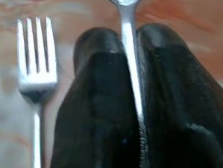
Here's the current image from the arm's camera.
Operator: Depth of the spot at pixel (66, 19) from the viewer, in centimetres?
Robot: It's roughly 20.8 centimetres from the lens.
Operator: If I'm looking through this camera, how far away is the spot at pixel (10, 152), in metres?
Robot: It's about 0.155 metres away.
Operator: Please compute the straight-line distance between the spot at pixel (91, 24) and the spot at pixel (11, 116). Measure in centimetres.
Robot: Estimated: 8.3 centimetres.
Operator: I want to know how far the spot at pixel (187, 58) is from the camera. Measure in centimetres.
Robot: Roughly 7.7 centimetres.
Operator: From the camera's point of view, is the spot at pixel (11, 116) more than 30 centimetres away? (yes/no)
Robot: No.
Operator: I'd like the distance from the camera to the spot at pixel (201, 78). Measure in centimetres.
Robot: Looks like 7.2 centimetres.
